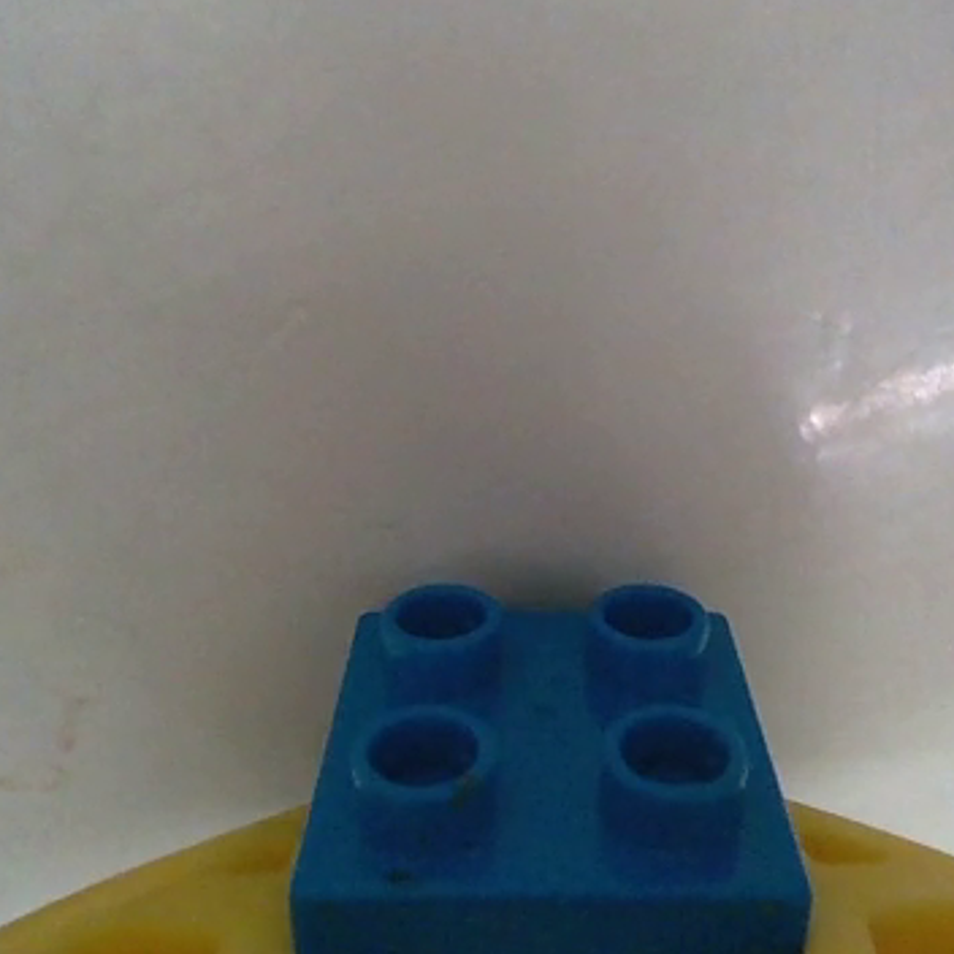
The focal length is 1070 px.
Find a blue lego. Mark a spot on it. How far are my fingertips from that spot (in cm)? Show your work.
Where the fingertips would meet: at (547, 861), depth ≈ 9.4 cm
Blue lego: at (548, 898), depth ≈ 6.5 cm
Ahead = object depth − fingertip depth = 6.5 − 9.4 = -2.9 cm
Right of the fingertips ≈ 0.0 cm
Down from the fingertips ≈ -0.8 cm
Straight-line distance = √(ahead² + right² + down²) = √((-2.9)² + 0.0² + (-0.8)²) = 3.0 cm
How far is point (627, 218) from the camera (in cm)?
8.4
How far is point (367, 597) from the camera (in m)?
0.10
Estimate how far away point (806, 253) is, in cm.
8.5
